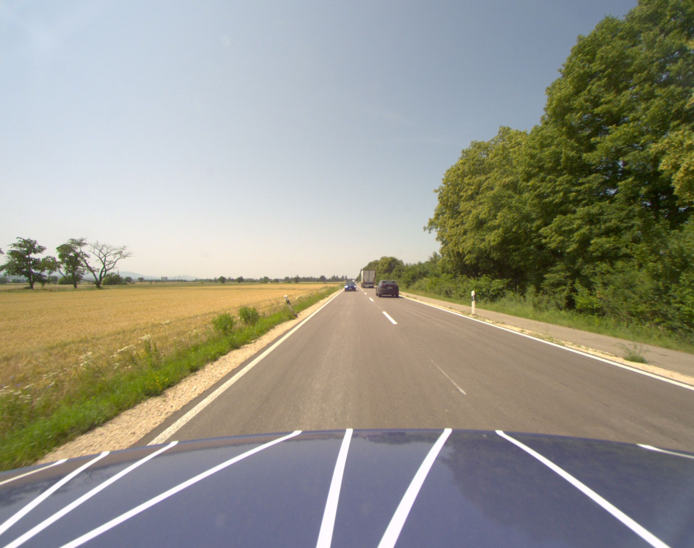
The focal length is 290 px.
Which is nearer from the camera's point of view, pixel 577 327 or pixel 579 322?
pixel 577 327

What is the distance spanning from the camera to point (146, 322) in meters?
13.0

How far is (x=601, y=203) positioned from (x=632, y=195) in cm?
173

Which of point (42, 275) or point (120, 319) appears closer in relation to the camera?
point (120, 319)

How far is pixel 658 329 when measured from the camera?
31.7ft

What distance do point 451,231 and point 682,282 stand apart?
20.0m

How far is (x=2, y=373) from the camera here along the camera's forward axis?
226 inches

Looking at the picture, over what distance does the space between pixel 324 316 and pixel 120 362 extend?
8.62 metres

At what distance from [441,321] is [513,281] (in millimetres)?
17676

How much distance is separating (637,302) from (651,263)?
132 cm

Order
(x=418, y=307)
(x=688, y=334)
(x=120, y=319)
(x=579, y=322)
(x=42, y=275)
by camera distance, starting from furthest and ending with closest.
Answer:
1. (x=42, y=275)
2. (x=418, y=307)
3. (x=120, y=319)
4. (x=579, y=322)
5. (x=688, y=334)

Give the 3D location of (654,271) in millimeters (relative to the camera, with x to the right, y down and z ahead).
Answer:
(10086, -88, 9447)

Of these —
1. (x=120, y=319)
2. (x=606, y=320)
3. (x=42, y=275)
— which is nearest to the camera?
(x=606, y=320)

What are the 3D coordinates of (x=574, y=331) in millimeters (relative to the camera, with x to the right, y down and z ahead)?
(8685, 2216, 10915)

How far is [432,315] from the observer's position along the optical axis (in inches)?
547

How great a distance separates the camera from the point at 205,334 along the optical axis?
387 inches

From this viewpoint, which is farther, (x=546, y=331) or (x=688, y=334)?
(x=546, y=331)

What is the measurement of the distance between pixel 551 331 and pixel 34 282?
105337 millimetres

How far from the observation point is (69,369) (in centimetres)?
608

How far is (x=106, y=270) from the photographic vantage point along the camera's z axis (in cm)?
7978

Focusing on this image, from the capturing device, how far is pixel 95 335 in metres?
9.80

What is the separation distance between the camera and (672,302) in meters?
8.68

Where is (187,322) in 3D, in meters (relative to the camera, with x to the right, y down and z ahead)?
(-6.72, 2.06, 12.32)
